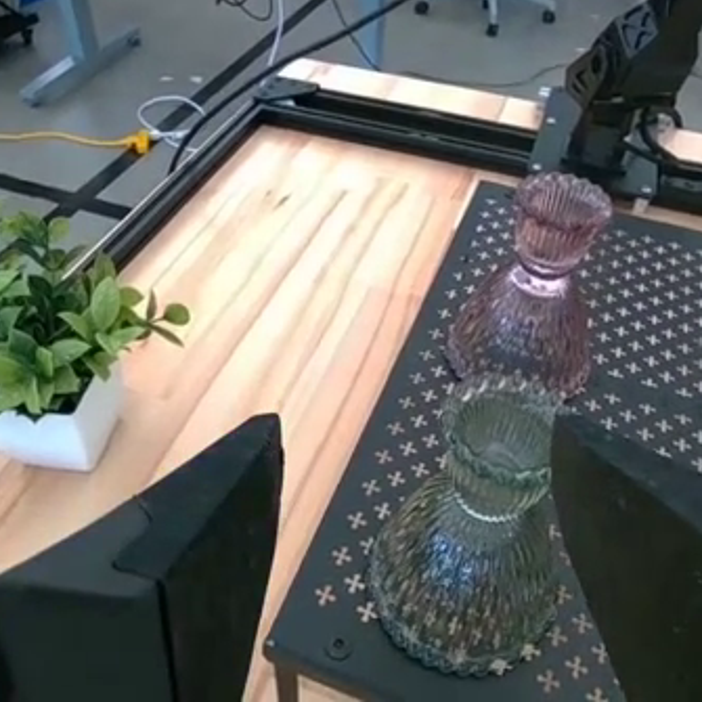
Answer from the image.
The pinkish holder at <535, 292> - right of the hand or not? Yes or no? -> yes
